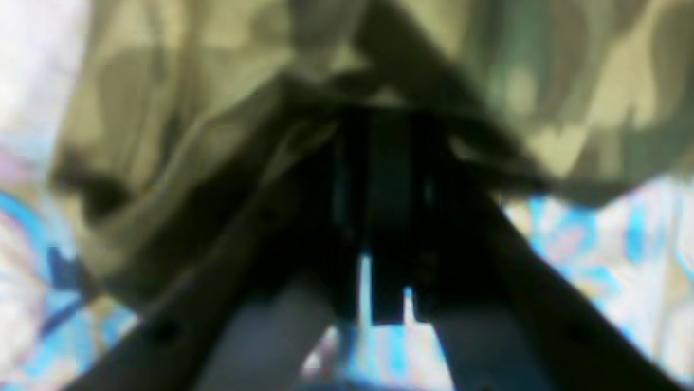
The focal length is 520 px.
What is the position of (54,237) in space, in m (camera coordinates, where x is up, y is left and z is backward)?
(-0.011, 0.076, -0.142)

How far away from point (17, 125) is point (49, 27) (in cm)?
2.6

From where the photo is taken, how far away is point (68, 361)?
155mm

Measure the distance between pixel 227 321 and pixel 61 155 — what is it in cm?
9.0

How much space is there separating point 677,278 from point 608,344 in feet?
0.362

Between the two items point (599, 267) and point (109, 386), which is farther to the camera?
point (599, 267)

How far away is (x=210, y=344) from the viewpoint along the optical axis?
0.209 feet

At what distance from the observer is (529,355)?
0.202ft

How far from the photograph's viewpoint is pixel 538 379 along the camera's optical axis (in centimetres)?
6.0

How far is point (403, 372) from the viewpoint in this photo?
0.158 meters

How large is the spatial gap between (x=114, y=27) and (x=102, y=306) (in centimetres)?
7.6

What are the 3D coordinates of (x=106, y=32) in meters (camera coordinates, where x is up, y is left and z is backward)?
(0.038, 0.056, -0.124)

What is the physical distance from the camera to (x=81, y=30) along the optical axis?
12.5cm

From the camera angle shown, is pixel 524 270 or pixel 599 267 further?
pixel 599 267

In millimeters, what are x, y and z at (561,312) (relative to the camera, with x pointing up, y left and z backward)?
(-15, -28, -66)

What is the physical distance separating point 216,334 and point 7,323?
0.117m

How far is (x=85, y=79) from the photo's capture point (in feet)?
0.418

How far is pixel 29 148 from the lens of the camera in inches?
5.25

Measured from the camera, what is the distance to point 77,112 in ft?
0.425
